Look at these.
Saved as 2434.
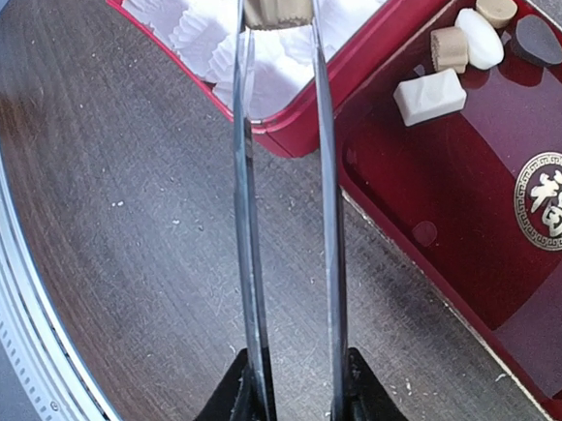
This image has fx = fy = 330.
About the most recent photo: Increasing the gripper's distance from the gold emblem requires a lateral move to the left.
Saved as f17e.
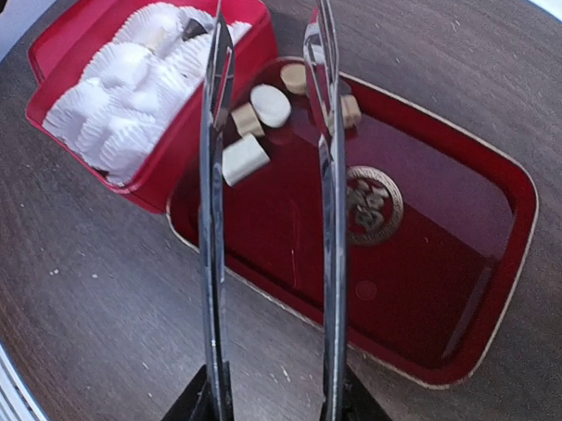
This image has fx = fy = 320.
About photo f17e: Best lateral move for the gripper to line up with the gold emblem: right.
